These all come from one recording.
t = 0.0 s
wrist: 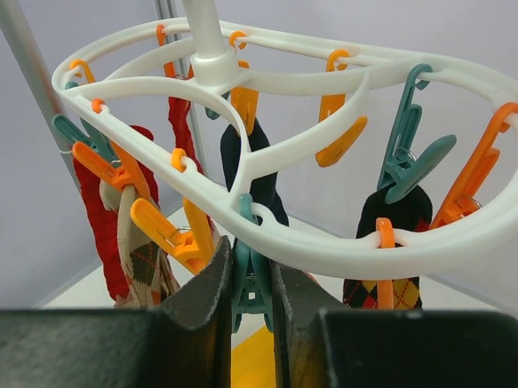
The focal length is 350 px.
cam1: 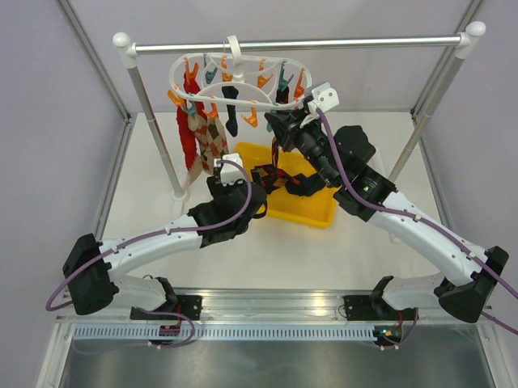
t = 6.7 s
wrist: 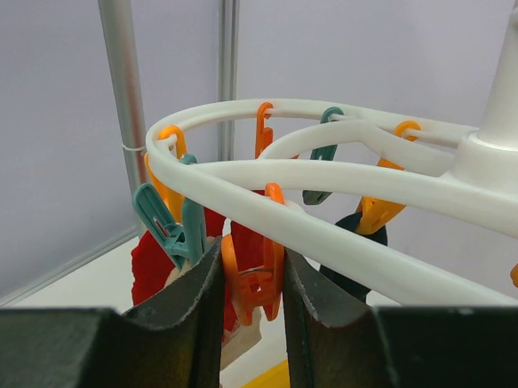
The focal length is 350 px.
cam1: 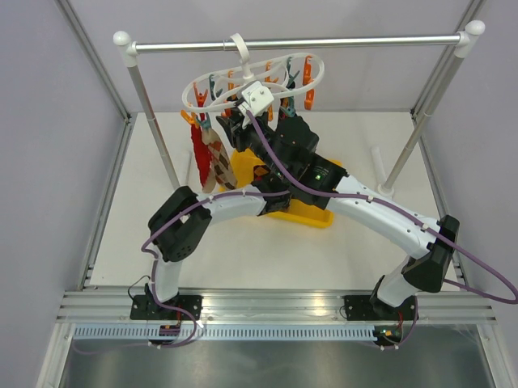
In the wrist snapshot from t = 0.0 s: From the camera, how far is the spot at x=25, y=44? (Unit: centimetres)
28.9 centimetres

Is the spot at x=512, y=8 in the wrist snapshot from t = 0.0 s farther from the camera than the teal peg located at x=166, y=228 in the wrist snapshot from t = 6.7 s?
yes

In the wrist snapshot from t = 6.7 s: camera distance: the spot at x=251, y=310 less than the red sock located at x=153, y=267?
yes

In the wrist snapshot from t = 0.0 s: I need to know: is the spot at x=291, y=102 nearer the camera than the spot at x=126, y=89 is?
no

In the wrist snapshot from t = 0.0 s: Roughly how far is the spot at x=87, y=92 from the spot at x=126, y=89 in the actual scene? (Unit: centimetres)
2.4 centimetres

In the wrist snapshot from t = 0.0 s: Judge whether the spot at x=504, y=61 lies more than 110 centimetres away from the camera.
no

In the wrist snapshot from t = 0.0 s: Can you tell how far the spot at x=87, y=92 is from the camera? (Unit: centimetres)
20.8 centimetres

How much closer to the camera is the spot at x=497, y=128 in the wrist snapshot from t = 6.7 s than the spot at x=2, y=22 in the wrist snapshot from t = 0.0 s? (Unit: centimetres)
16.8 centimetres

